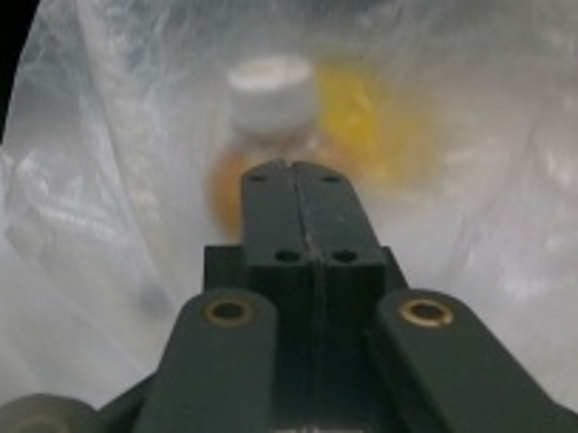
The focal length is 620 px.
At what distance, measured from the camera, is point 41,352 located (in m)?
0.352

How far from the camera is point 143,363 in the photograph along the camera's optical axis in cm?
33.8

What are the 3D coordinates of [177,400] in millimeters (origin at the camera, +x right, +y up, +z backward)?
(-11, -17, -58)

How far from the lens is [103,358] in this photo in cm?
34.3

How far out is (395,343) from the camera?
6.7 cm

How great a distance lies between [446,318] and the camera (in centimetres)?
7.0

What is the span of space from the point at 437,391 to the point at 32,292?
385mm

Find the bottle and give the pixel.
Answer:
(267, 125)

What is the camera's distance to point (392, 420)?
7.0 cm

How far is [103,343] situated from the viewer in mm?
353

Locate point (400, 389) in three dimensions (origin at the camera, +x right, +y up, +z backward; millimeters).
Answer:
(11, -17, -64)

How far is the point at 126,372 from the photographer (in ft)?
1.097
